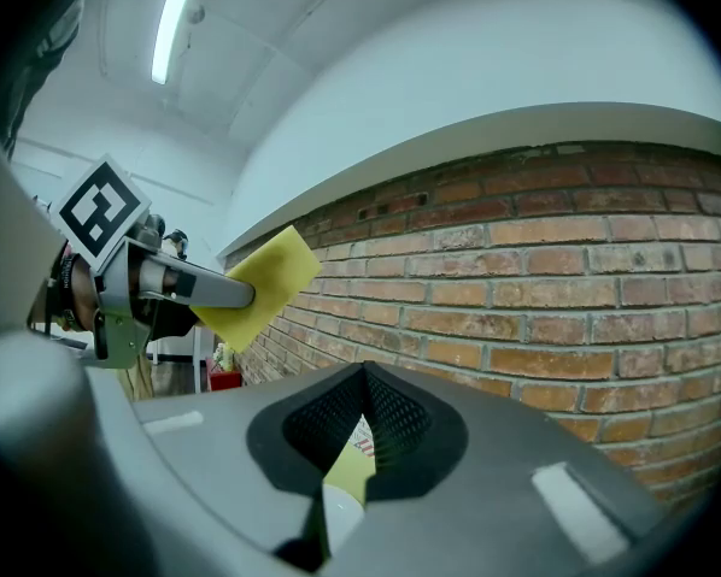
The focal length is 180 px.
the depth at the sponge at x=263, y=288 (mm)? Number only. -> 185
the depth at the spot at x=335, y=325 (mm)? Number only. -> 533
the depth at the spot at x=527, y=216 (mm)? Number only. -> 253
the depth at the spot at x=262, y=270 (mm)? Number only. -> 186
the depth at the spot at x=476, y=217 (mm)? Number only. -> 320
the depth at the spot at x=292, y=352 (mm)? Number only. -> 667
